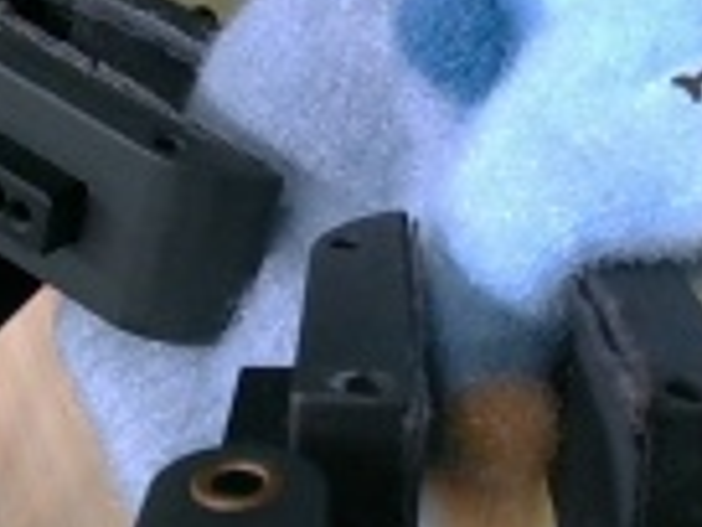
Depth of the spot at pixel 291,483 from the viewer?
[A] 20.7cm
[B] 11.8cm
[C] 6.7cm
C
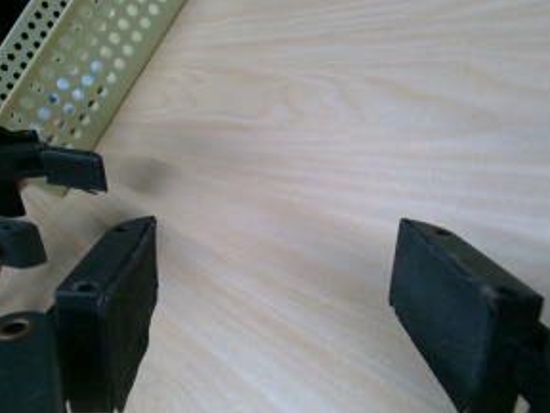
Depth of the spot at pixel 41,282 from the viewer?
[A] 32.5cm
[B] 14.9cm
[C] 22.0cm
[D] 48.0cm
A
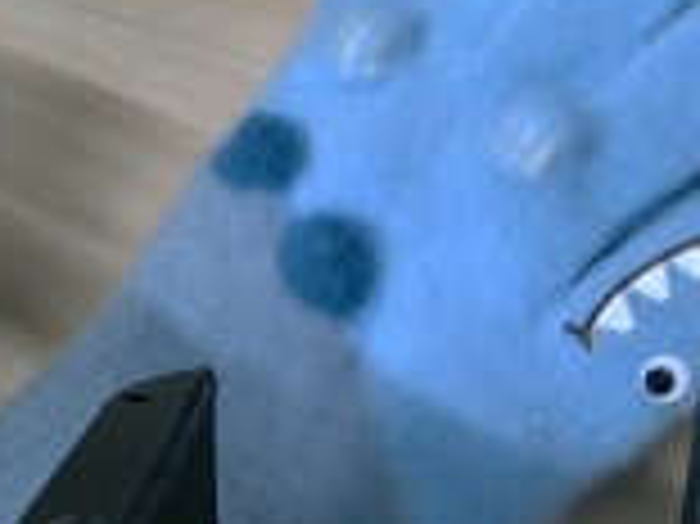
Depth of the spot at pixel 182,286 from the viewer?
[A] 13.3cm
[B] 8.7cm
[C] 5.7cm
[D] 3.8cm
A
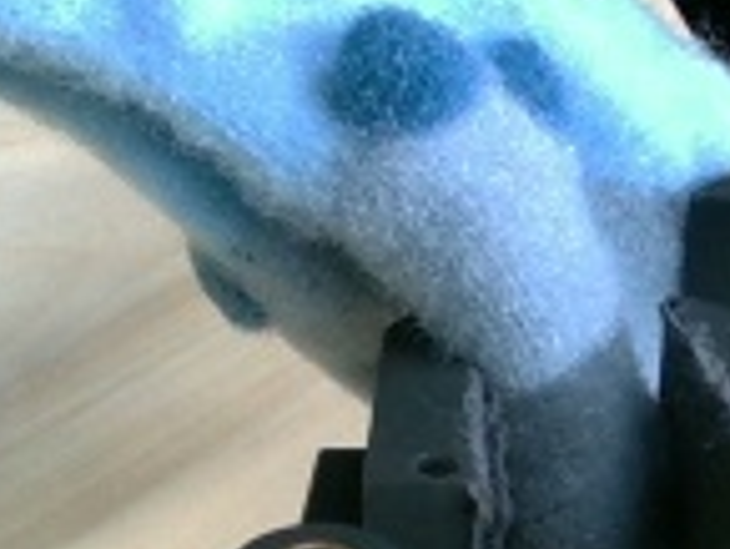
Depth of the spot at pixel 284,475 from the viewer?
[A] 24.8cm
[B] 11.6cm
A
